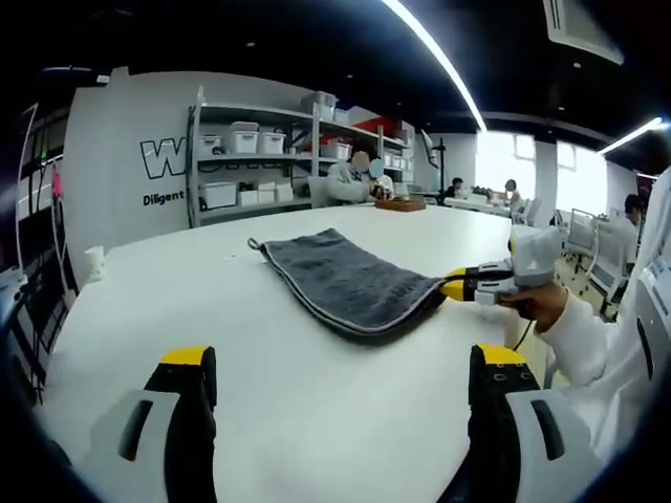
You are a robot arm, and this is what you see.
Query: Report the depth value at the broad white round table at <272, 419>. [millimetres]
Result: 143 millimetres
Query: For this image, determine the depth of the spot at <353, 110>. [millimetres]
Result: 3870 millimetres
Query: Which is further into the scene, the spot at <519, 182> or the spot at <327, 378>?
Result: the spot at <519, 182>
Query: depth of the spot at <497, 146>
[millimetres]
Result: 4367 millimetres
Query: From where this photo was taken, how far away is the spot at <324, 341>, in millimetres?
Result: 253 millimetres
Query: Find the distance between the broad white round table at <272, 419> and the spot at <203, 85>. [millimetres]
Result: 3206 millimetres
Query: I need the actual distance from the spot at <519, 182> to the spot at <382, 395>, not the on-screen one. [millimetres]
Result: 6435 millimetres
